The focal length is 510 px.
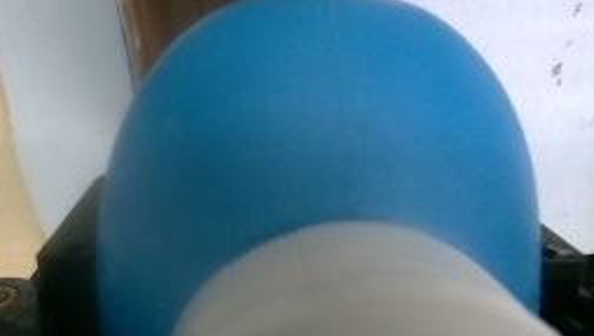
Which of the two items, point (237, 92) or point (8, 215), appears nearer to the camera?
point (237, 92)

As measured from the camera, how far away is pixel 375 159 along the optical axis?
79 millimetres

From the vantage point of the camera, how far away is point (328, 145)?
78mm

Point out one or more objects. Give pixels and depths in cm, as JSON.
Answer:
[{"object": "blue bottle", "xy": [319, 176], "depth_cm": 7.7}]

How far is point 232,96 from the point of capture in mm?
80

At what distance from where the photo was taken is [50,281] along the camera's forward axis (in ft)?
0.286

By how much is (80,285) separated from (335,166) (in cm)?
5.1

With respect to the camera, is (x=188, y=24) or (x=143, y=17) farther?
(x=188, y=24)

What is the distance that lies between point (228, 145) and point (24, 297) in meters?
0.043

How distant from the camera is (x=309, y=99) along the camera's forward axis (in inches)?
3.15

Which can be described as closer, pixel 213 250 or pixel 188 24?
pixel 213 250

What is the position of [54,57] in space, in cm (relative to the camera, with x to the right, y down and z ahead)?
(-17.7, -8.2, 35.6)

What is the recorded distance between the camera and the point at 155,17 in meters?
0.286

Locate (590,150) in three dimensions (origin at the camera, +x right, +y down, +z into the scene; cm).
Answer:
(23.3, -1.3, 43.6)

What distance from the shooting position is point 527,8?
393 mm

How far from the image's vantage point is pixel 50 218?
1.277 ft

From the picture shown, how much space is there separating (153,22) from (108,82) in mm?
119

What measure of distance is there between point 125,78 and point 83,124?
0.049 metres
